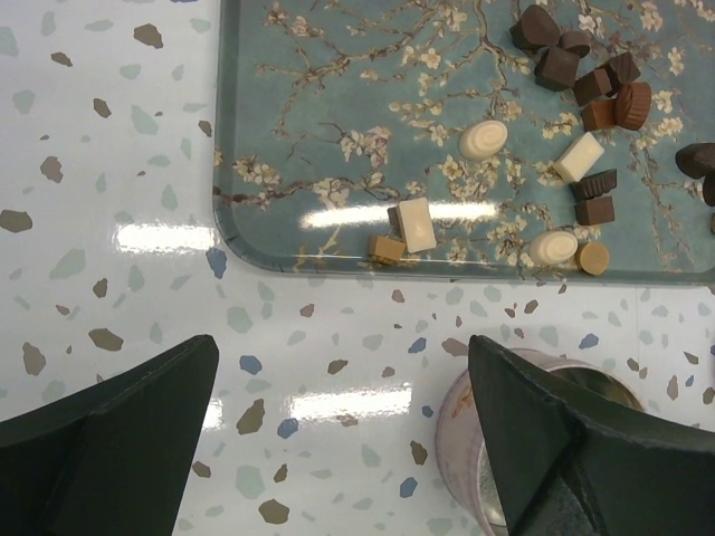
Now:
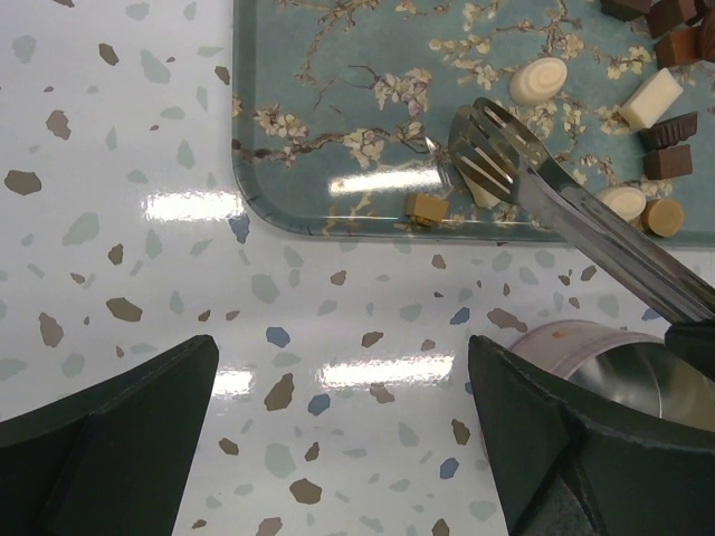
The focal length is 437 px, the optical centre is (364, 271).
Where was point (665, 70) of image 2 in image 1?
[589, 134]
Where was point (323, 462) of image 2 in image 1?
[291, 483]
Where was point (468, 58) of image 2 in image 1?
[423, 119]
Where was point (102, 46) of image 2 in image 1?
[96, 100]
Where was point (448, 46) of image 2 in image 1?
[405, 108]
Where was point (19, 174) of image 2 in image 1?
[12, 213]
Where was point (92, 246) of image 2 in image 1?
[77, 280]
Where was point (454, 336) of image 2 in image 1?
[412, 364]
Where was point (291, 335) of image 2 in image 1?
[262, 363]
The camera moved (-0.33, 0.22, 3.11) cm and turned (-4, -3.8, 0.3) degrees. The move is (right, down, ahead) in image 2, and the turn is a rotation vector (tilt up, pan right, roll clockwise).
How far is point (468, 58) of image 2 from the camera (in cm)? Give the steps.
Same point in image 1: (423, 119)
Lens distortion: small
With the camera's turn undone = (423, 119) rotated by (4, 3.8, -0.3) degrees = (454, 82)
Parallax in y = 82 - 58 = 24 px
Pixels from centre = 82 - 271 = -189 px
Depth = (focal length * move down - pixels from centre * move ahead) / parallax = (437 * 0.22 - (-189) * 3.11) / 24 = (96.14 - (-587.79)) / 24 = 683.93 / 24 = 28.5 cm
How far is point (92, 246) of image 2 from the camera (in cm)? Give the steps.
Same point in image 1: (77, 280)
Lens distortion: small
With the camera's turn undone = (77, 280) rotated by (4, 3.8, -0.3) degrees = (117, 251)
Parallax in x = 117 - 92 = 25 px
Pixels from centre = 117 - 364 = -247 px
Depth = (focal length * move right - pixels from centre * move ahead) / parallax = (437 * (-0.33) - (-247) * 3.11) / 25 = (-144.21 - (-768.17)) / 25 = 623.96 / 25 = 25.0 cm
